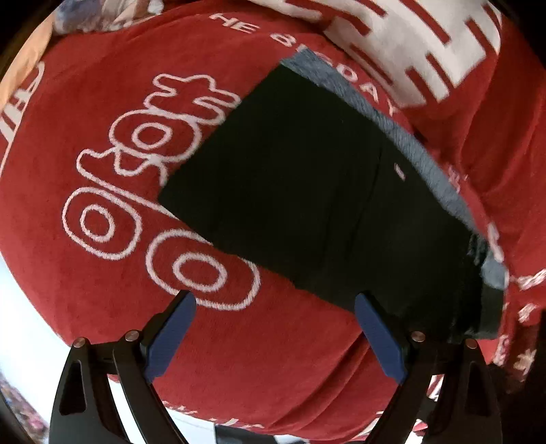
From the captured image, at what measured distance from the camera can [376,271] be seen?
157mm

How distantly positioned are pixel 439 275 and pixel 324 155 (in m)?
0.19

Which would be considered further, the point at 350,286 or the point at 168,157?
the point at 350,286

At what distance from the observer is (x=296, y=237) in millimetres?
136

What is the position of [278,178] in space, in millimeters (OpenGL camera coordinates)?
(3, 35, -135)

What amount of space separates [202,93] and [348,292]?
0.19 m

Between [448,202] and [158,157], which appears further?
[448,202]

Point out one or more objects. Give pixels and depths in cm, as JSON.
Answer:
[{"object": "red blanket", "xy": [102, 290], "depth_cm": 10.7}, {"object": "black pants", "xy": [328, 205], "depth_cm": 14.5}]

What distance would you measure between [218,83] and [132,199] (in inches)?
4.58

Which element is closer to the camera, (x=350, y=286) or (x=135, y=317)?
(x=135, y=317)

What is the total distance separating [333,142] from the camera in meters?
0.15

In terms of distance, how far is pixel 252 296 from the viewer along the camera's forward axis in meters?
0.14

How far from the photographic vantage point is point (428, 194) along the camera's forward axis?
19.0cm

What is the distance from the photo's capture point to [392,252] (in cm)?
16.5

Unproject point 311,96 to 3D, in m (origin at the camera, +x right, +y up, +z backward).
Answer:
(0.030, 0.109, -0.144)

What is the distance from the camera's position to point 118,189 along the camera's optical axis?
0.370 ft

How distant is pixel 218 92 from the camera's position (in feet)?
0.46

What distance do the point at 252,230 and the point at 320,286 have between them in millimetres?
62
